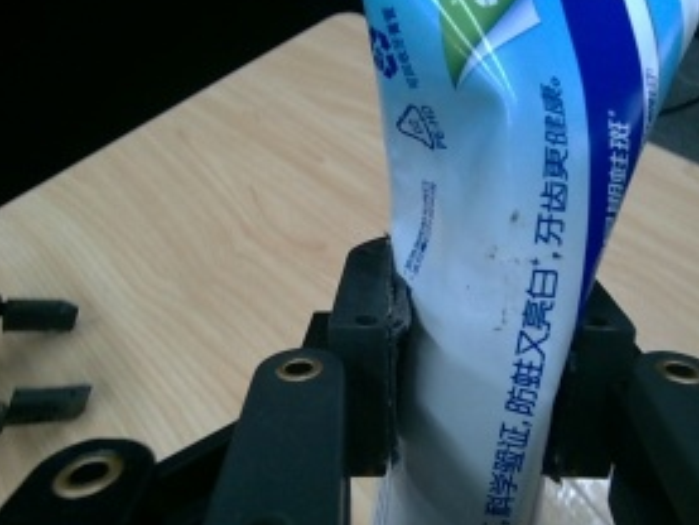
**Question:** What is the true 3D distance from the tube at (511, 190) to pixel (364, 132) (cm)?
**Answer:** ~41.7 centimetres

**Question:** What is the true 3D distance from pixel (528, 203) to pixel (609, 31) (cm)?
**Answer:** ~2.3 centimetres

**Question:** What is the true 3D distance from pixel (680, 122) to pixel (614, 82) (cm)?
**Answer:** ~150.8 centimetres

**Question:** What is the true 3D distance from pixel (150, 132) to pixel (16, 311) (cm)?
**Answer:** ~22.0 centimetres

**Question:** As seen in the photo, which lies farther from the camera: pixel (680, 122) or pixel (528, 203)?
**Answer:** pixel (680, 122)

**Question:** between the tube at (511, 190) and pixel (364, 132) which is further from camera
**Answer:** pixel (364, 132)

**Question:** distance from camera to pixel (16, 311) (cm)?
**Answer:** ~36.7 centimetres

